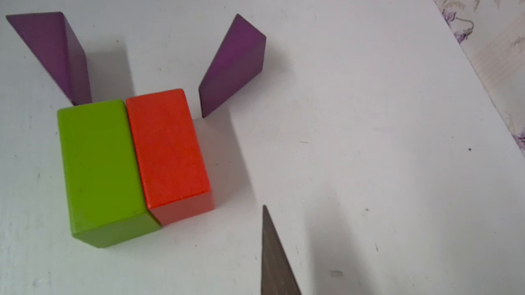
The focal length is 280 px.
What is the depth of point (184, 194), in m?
0.133
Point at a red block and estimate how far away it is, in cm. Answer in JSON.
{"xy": [166, 147], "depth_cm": 13.9}
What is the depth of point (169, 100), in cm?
14.9
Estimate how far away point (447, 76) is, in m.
0.253
